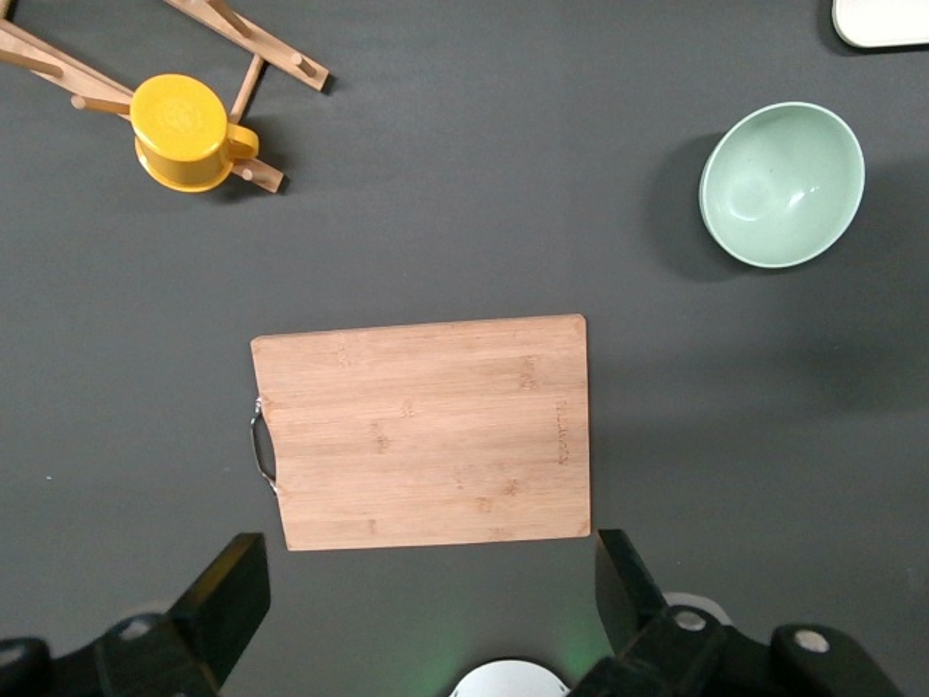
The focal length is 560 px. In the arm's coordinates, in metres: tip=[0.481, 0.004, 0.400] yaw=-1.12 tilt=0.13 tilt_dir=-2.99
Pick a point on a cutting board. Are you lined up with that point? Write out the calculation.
Cutting board: at (424, 434)
Going straight down, the gripper lands at: (474, 332)
Offset right in the picture ~ -0.052 m
Offset up in the picture ~ -0.106 m
Picture right, in the arm's axes = (cos(yaw), sin(yaw)) = (cos(-1.12), sin(-1.12)) = (0.436, -0.900)
Picture up, in the arm's axes = (-sin(yaw), cos(yaw)) = (0.900, 0.436)
Move = offset right * picture right + offset up * picture up = -0.052 * (0.436, -0.900) + (-0.106) * (0.900, 0.436) = (-0.118, 0.001) m
Goal = tip + move = (0.481, 0.004) + (-0.118, 0.001) = (0.363, 0.005) m
Length of the move = sqrt((-0.118)**2 + 0.001**2) = 0.118 m
Lined up (within 0.02 m)? 0.118 >= 0.02, so no
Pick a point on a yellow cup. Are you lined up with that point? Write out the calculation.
Yellow cup: at (189, 145)
Going straight down, the gripper lands at: (474, 332)
Offset right in the picture ~ -0.209 m
Offset up in the picture ~ 0.165 m
Picture right, in the arm's axes = (cos(yaw), sin(yaw)) = (cos(-1.12), sin(-1.12)) = (0.436, -0.900)
Picture up, in the arm's axes = (-sin(yaw), cos(yaw)) = (0.900, 0.436)
Move = offset right * picture right + offset up * picture up = -0.209 * (0.436, -0.900) + 0.165 * (0.900, 0.436) = (0.057, 0.260) m
Goal = tip + move = (0.481, 0.004) + (0.057, 0.260) = (0.538, 0.264) m
Length of the move = sqrt(0.057**2 + 0.260**2) = 0.266 m
Lined up (within 0.02 m)? 0.266 >= 0.02, so no
